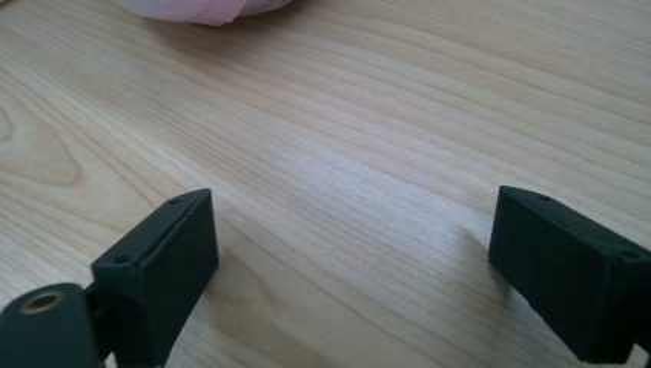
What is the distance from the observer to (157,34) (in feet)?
0.490

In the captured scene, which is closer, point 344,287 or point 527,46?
point 344,287

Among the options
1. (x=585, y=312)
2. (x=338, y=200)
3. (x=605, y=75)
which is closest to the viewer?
(x=585, y=312)

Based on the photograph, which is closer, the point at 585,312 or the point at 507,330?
the point at 585,312

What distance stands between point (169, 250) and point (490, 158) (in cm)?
10.6

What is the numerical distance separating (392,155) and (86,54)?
138 mm

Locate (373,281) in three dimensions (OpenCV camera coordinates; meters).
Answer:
(0.014, 0.029, 0.098)

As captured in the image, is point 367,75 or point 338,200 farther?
point 367,75

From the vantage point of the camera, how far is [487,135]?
0.123m

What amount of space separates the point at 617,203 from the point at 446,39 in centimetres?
9.1

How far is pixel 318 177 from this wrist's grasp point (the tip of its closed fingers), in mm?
14

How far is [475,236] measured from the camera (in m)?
0.105

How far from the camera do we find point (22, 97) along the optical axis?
0.132 m

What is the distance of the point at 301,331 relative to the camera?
9.2 centimetres

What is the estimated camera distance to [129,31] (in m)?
0.151

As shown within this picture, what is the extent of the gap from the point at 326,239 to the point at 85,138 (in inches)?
3.83

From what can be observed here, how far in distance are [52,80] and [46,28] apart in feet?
0.117

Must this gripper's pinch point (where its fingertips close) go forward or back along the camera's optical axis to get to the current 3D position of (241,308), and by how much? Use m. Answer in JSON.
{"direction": "back", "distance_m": 0.017}

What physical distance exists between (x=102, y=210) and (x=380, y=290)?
9.3cm

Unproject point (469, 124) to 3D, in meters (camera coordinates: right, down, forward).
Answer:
(0.054, -0.022, 0.125)

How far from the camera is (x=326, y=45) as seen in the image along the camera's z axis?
145 millimetres

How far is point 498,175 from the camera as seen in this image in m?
0.115

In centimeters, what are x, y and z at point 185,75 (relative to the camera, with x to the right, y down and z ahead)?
(-5.8, -4.5, 13.7)

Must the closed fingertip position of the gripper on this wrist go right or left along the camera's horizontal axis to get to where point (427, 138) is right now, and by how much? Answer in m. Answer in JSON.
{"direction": "right", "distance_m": 0.029}

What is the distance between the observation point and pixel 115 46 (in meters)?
0.146

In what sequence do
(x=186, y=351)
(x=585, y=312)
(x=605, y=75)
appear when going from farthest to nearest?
1. (x=605, y=75)
2. (x=186, y=351)
3. (x=585, y=312)

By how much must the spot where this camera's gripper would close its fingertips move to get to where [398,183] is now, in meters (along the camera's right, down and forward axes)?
(0.016, -0.007, 0.001)
